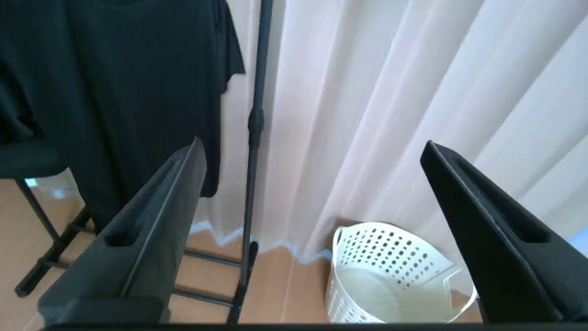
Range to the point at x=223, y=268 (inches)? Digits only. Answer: 45.8
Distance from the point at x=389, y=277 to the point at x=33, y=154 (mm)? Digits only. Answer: 1261
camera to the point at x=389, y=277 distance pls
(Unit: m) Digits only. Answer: 1.244
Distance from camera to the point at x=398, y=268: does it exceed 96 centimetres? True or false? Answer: True.
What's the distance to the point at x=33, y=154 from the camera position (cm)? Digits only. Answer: 67.4
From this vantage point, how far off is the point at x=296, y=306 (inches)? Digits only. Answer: 44.3
